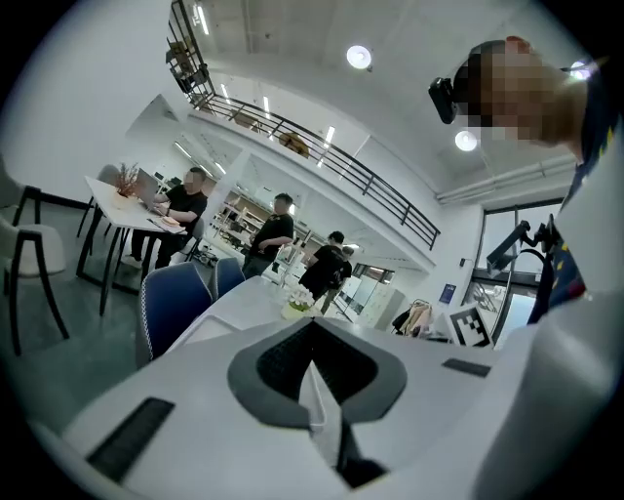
**Question:** How far back from the lens is the table located at (243,298) in m? If something is missing from the image, reply skip.
**Answer:** Approximately 0.70m.

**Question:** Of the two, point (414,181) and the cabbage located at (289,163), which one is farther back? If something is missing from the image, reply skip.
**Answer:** skip

